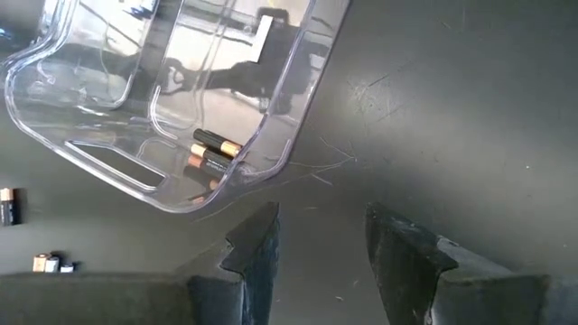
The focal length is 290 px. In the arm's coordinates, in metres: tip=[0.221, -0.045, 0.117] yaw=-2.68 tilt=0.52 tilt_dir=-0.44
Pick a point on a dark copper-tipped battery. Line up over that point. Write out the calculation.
Dark copper-tipped battery: at (200, 150)
Where the gripper would land: (357, 194)
Gap right in the picture ≈ -0.129 m
Gap up in the picture ≈ 0.036 m
Picture right, in the arm's axes = (cos(yaw), sin(yaw)) = (cos(-2.68), sin(-2.68)) = (-0.895, -0.445)
Picture up, in the arm's axes = (-sin(yaw), cos(yaw)) = (0.445, -0.895)
Move = gap right × picture right + gap up × picture up = -0.129 × (-0.895, -0.445) + 0.036 × (0.445, -0.895) = (0.131, 0.025) m
New position = tip + move = (0.221, -0.045) + (0.131, 0.025) = (0.352, -0.020) m
Distance to move = √(0.131² + 0.025²) = 0.133 m
Lined up before the move (within 0.02 m)? 0.133 ≥ 0.02, so no
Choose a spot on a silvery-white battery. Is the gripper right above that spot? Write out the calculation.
Silvery-white battery: at (52, 263)
Where the gripper would land: (357, 194)
Gap right in the picture ≈ -0.312 m
Gap up in the picture ≈ -0.078 m
Picture right, in the arm's axes = (cos(yaw), sin(yaw)) = (cos(-2.68), sin(-2.68)) = (-0.895, -0.445)
Picture up, in the arm's axes = (-sin(yaw), cos(yaw)) = (0.445, -0.895)
Move = gap right × picture right + gap up × picture up = -0.312 × (-0.895, -0.445) + (-0.078) × (0.445, -0.895) = (0.245, 0.209) m
New position = tip + move = (0.221, -0.045) + (0.245, 0.209) = (0.466, 0.164) m
Distance to move = √(0.245² + 0.209²) = 0.322 m
Lined up (within 0.02 m)? 0.322 ≥ 0.02, so no
